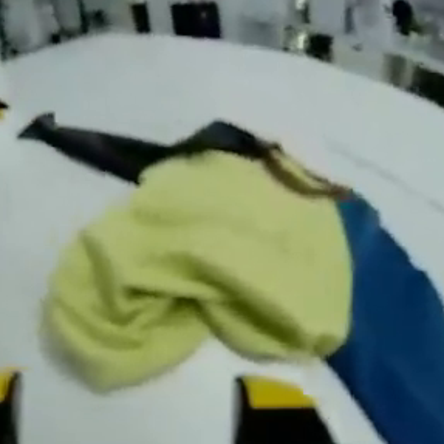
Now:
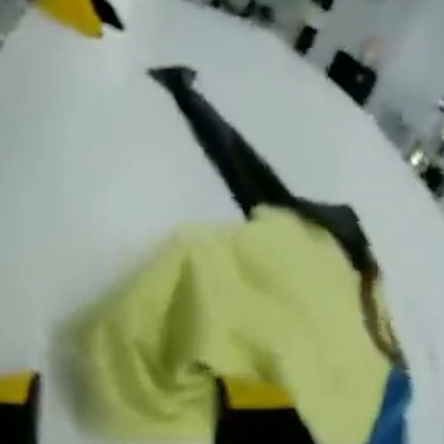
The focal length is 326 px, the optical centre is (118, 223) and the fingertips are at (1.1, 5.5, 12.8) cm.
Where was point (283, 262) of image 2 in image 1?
[181, 195]
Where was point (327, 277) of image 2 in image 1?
[230, 182]
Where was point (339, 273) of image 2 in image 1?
[240, 171]
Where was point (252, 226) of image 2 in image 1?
[143, 188]
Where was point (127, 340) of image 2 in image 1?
[77, 306]
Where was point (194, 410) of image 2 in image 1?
[157, 328]
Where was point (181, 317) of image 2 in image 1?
[105, 272]
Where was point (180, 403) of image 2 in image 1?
[141, 327]
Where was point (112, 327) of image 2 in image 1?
[64, 306]
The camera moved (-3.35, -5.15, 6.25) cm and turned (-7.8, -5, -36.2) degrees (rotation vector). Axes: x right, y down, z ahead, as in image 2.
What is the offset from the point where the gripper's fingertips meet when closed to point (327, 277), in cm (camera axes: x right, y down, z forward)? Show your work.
Match in image 1: (230, 182)
Lens distortion: too large to triangulate
Depth by eye ≈ 26.7 cm
Right of the camera ≈ 20.3 cm
Down from the camera ≈ 5.3 cm
From the fingertips = (right, down, depth) − fingertips = (20.3, 5.3, 26.7) − (1.1, 5.5, 12.8) = (19.2, -0.2, 13.9) cm
Would closing now pinch that exact spot? no
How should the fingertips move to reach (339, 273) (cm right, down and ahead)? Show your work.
Match in image 1: (240, 171)
Lens distortion: too large to triangulate
Depth by eye ≈ 27.9 cm
Right of the camera ≈ 22.9 cm
Down from the camera ≈ 5.1 cm
From the fingertips = (right, down, depth) − fingertips = (22.9, 5.1, 27.9) − (1.1, 5.5, 12.8) = (21.8, -0.4, 15.1) cm
Would closing now pinch that exact spot? no
